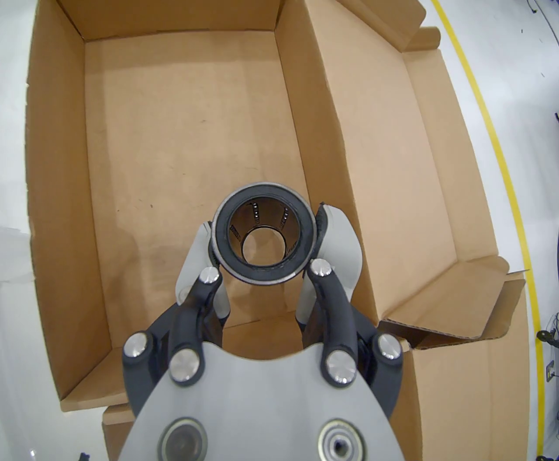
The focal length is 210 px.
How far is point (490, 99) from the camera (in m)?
1.211
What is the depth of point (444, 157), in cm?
26.9
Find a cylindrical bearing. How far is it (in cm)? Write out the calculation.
Pixel: (308, 231)
Opposite edges: (233, 276), (296, 192)
Span in the image = sqrt((296 - 233)^2 + (276 - 192)^2) = 105 px
True span ≈ 5.4 cm
Distance = focal length * true span / span in the image = 210 * 5.4 / 105 = 10.8 cm
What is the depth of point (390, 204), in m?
0.178
